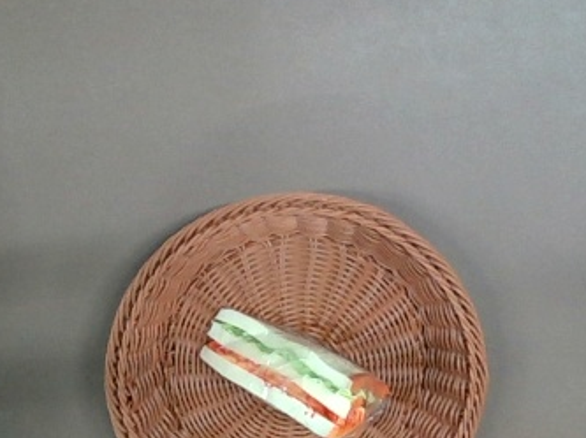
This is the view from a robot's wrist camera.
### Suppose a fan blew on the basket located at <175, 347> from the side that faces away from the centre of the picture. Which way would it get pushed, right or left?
Right

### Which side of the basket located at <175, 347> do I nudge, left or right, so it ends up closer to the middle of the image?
Left

